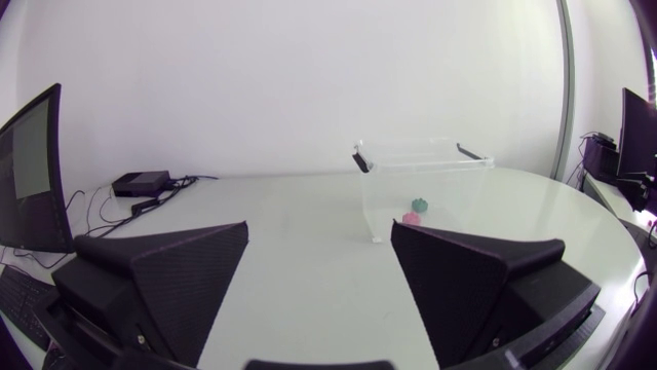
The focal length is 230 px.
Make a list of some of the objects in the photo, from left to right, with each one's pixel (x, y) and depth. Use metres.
- green ball: [419, 205], 0.433 m
- clear plastic box: [447, 174], 0.386 m

